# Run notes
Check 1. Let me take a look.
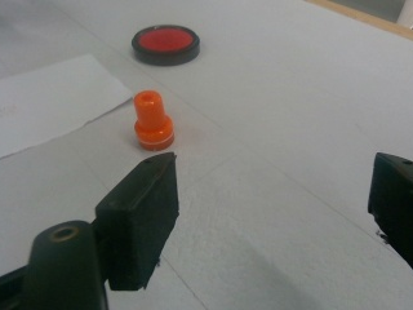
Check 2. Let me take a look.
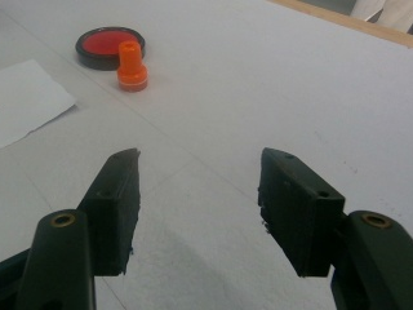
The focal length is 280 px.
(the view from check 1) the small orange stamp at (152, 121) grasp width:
2.4 cm.
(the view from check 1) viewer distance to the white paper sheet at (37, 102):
22.9 cm.
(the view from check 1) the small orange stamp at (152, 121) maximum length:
4.0 cm.
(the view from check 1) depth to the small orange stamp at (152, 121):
18.6 cm.
